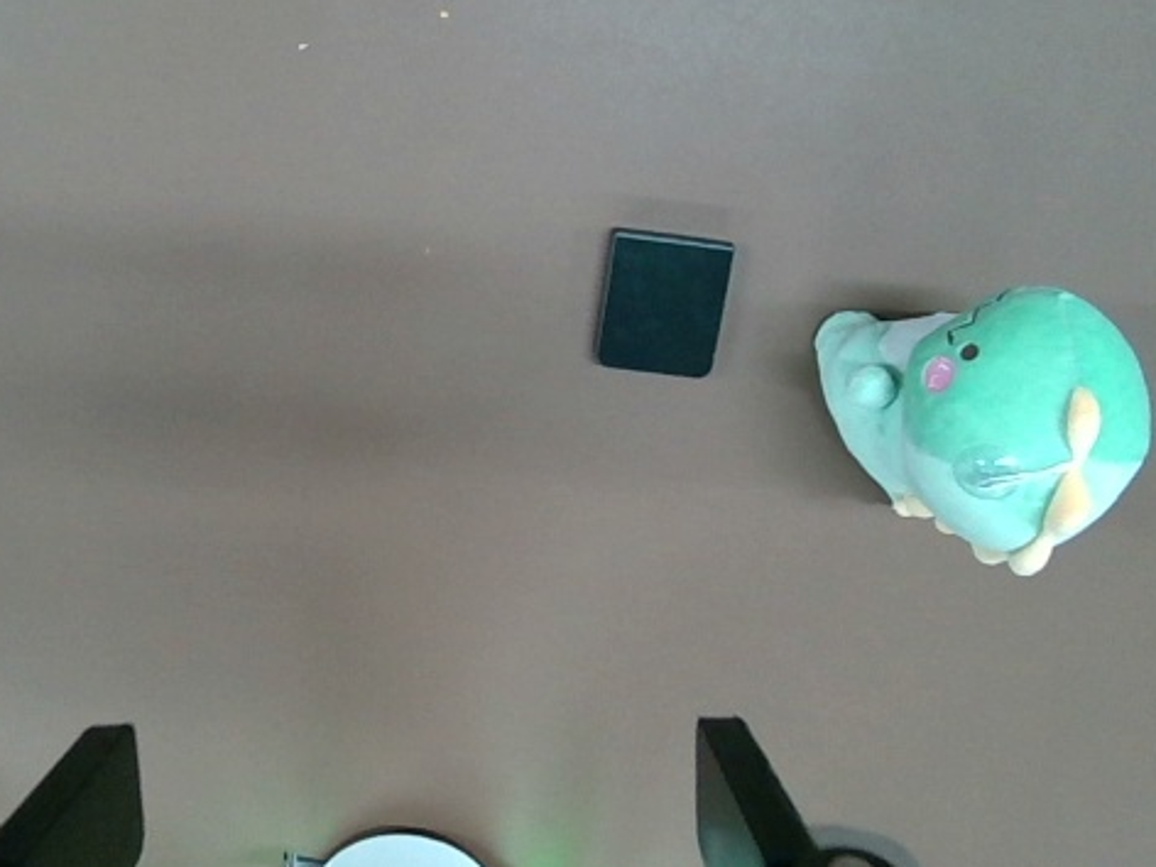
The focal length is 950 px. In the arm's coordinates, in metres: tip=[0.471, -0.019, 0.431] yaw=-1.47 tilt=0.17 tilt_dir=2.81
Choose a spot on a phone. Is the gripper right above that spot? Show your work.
Phone: at (664, 302)
Going straight down, the gripper lands at: (506, 298)
Offset right in the image ≈ 0.095 m
Offset up in the image ≈ -0.002 m
Image right, in the arm's axes = (cos(yaw), sin(yaw)) = (cos(-1.47), sin(-1.47)) = (0.101, -0.995)
Image up, in the arm's axes = (-sin(yaw), cos(yaw)) = (0.995, 0.101)
Move = offset right × image right + offset up × image up = 0.095 × (0.101, -0.995) + (-0.002) × (0.995, 0.101) = (0.008, -0.095) m
New position = tip + move = (0.471, -0.019) + (0.008, -0.095) = (0.479, -0.114) m
Length of the move = √(0.008² + (-0.095)²) = 0.095 m
Lined up (within 0.02 m)? 0.095 ≥ 0.02, so no
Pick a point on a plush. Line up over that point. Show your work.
Plush: at (988, 420)
Going straight down, the gripper lands at: (506, 298)
Offset right in the image ≈ 0.219 m
Offset up in the image ≈ -0.026 m
Image right, in the arm's axes = (cos(yaw), sin(yaw)) = (cos(-1.47), sin(-1.47)) = (0.101, -0.995)
Image up, in the arm's axes = (-sin(yaw), cos(yaw)) = (0.995, 0.101)
Move = offset right × image right + offset up × image up = 0.219 × (0.101, -0.995) + (-0.026) × (0.995, 0.101) = (-0.004, -0.221) m
New position = tip + move = (0.471, -0.019) + (-0.004, -0.221) = (0.467, -0.240) m
Length of the move = √((-0.004)² + (-0.221)²) = 0.221 m
Lined up to begin with (within 0.02 m)? 0.221 ≥ 0.02, so no
